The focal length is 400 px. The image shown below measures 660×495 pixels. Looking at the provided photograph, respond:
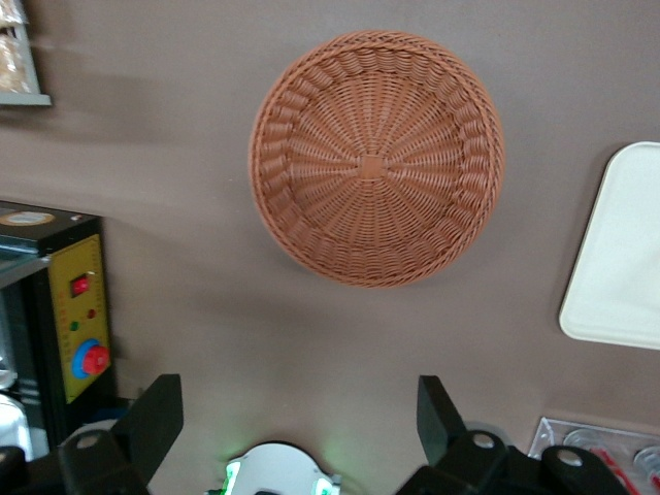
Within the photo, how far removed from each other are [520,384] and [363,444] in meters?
0.273

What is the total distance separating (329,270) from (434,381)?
38.0cm

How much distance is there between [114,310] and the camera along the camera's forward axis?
63.9 cm

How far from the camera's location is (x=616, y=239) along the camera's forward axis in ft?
1.664

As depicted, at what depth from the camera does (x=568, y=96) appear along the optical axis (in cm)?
46.1

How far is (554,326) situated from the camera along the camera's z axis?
56.0 cm

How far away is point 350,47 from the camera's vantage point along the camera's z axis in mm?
418

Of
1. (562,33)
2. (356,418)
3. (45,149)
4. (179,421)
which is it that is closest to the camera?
(179,421)

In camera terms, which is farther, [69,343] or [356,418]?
[356,418]

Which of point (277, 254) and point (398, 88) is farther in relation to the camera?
point (277, 254)

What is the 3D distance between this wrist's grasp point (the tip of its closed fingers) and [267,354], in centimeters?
49.1

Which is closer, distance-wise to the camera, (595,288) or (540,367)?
(595,288)

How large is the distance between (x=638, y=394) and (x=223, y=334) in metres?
0.626

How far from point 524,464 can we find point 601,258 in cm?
51.5

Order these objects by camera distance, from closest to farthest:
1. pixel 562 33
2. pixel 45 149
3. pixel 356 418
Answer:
1. pixel 562 33
2. pixel 45 149
3. pixel 356 418

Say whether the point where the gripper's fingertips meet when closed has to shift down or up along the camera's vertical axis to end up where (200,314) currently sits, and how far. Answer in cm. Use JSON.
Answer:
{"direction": "down", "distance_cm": 4.3}

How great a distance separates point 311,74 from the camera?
0.446 m

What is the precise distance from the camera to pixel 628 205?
49.2 cm

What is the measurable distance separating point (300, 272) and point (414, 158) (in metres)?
0.223

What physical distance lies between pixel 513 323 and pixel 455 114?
302 mm

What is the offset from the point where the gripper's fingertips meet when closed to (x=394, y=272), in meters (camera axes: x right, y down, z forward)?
(0.091, -0.027, 0.351)

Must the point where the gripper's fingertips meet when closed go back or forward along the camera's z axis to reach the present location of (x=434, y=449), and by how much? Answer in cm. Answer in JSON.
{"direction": "back", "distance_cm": 4.0}

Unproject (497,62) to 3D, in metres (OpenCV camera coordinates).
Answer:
(0.190, -0.219, 0.457)

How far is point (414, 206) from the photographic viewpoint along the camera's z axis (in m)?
0.514

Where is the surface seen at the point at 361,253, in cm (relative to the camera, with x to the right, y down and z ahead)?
(3.8, 0.0, 53.6)

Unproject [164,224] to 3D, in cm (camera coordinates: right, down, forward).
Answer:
(-24.4, -4.1, 57.7)

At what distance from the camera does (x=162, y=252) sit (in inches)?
23.37
